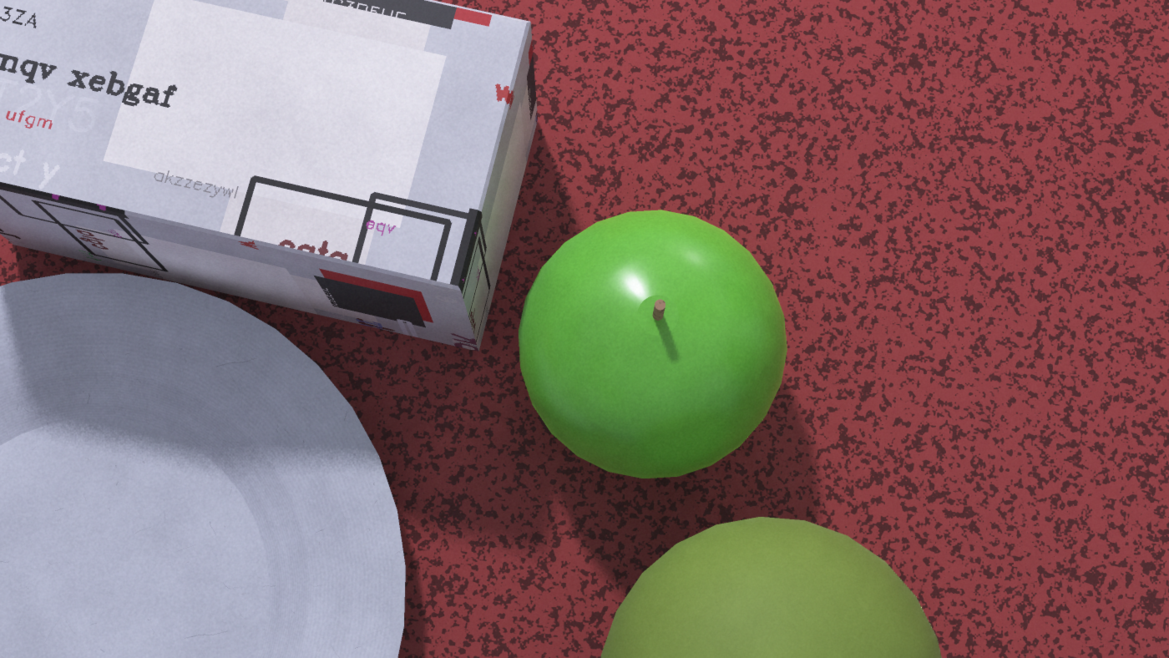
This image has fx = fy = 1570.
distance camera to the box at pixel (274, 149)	36.7 cm
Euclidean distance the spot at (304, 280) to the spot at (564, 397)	7.2 cm
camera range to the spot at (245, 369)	41.0 cm
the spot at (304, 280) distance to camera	38.8 cm
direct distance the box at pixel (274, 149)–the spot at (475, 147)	4.7 cm
